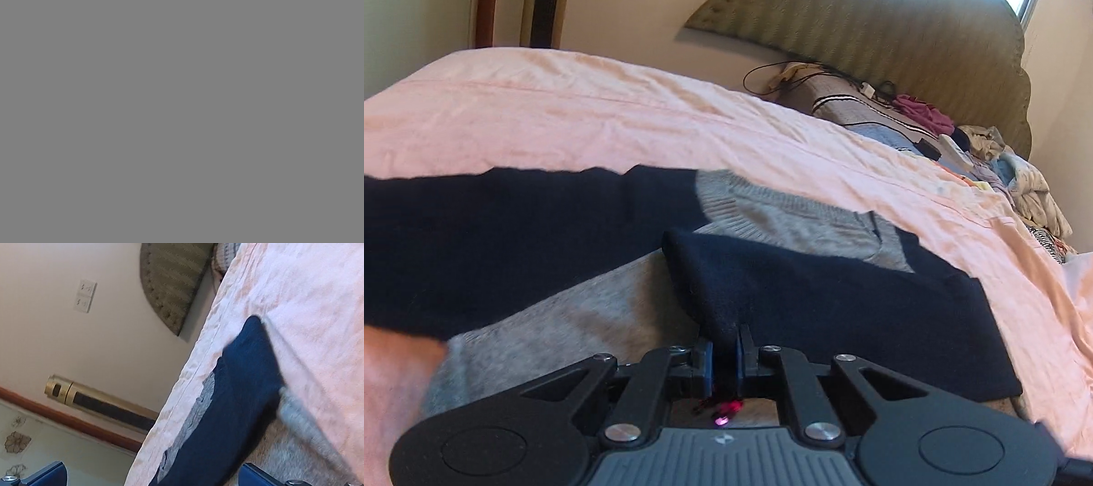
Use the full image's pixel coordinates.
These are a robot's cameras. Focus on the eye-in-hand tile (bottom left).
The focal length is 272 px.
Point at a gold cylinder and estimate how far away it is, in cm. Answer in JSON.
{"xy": [71, 390], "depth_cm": 129.3}
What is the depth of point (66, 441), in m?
1.52
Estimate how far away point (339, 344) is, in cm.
12.0
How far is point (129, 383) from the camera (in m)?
1.47
